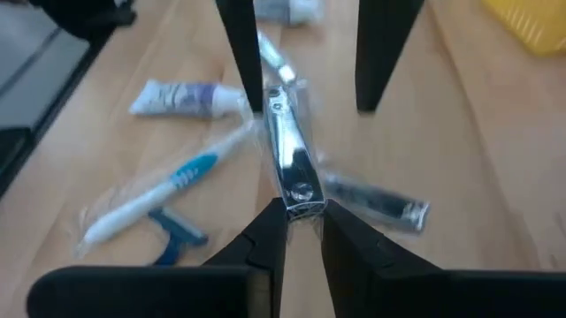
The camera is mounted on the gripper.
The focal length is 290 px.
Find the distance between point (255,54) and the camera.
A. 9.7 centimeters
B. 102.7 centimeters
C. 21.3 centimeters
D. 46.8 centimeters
A.
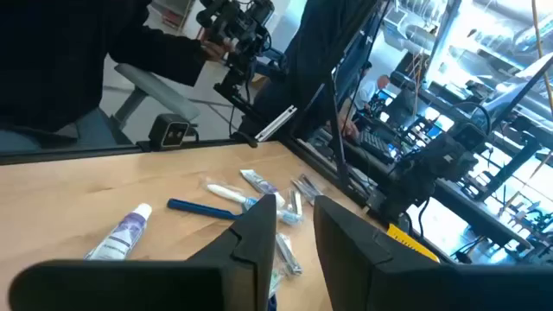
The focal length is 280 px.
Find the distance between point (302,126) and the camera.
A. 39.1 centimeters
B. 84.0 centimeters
B.
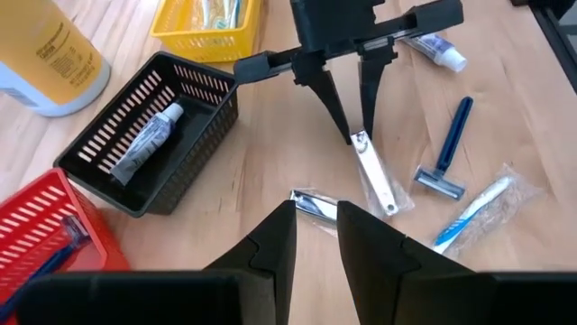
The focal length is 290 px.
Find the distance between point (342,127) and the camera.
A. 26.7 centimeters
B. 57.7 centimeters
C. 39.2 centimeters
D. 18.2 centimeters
A.
